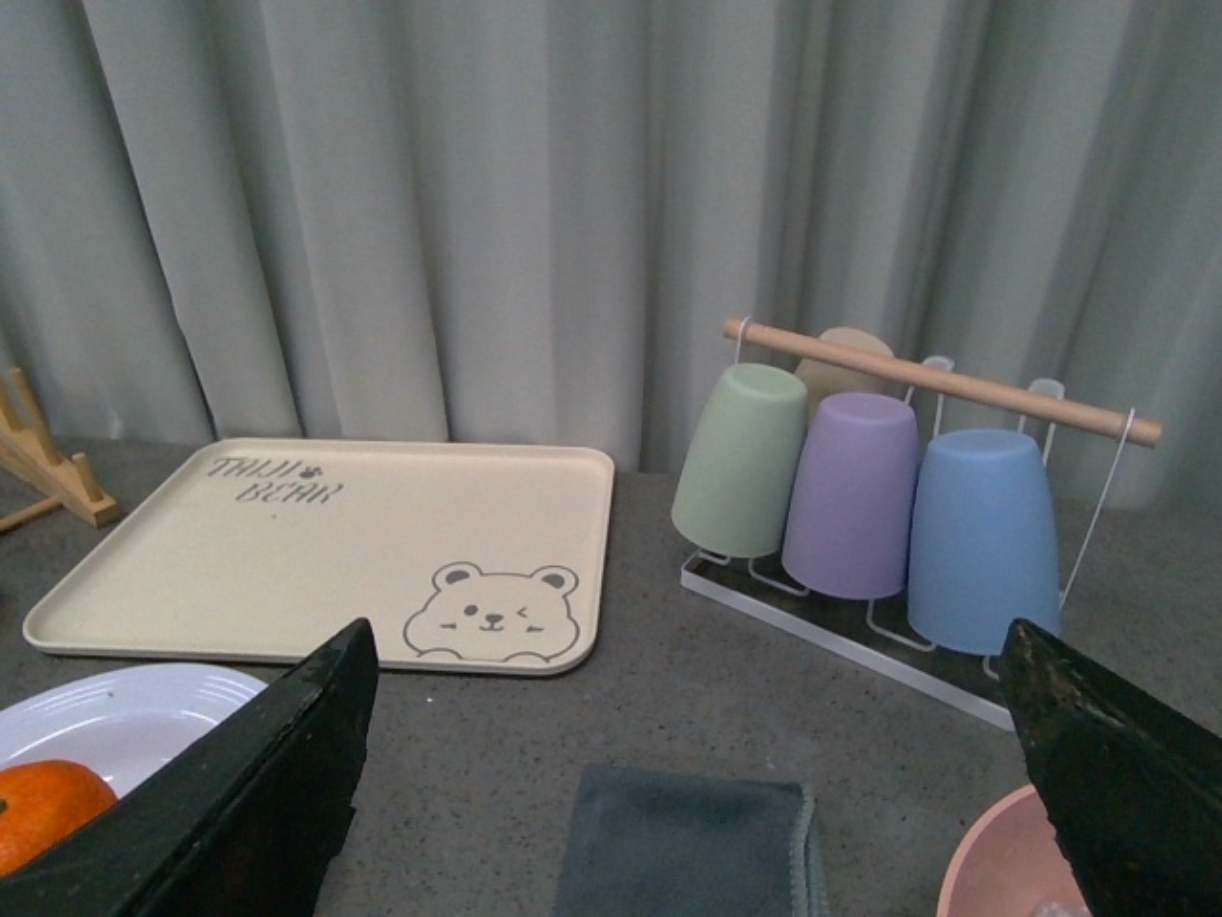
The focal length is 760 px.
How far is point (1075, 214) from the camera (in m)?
0.555
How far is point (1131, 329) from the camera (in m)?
0.615
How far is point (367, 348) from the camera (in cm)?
64.3
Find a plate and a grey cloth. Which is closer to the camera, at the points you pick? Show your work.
Plate: at (125, 721), depth: about 41.6 cm
Grey cloth: at (673, 845), depth: about 36.4 cm
Compare the depths: 36.4 < 41.6
Answer: grey cloth
